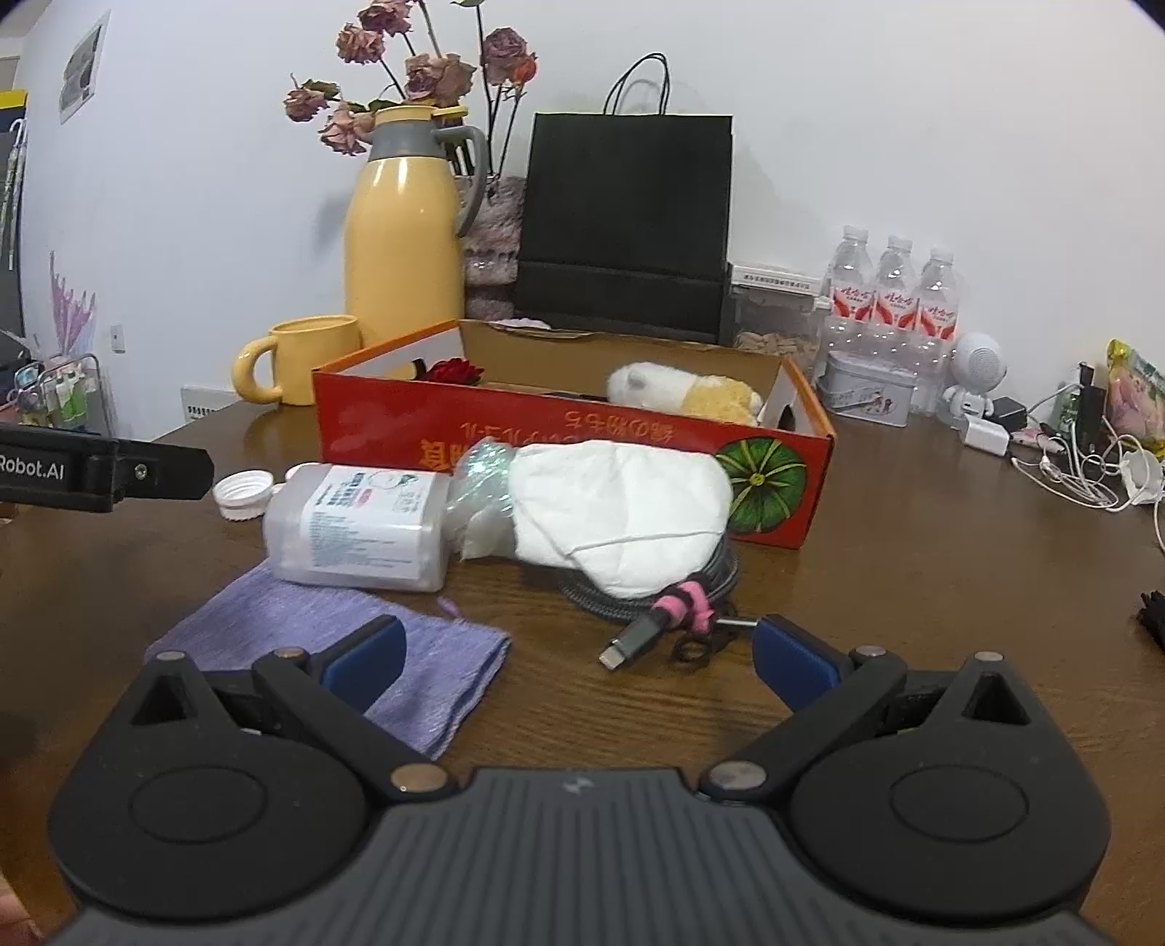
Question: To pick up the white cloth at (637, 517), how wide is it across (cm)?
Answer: 9.8 centimeters.

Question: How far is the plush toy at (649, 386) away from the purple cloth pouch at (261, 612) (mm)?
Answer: 305 millimeters.

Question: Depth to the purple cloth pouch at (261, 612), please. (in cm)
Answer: 20.9 centimeters.

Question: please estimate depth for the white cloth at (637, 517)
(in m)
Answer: 0.245 meters.

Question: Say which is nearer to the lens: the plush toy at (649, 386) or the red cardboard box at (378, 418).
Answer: The red cardboard box.

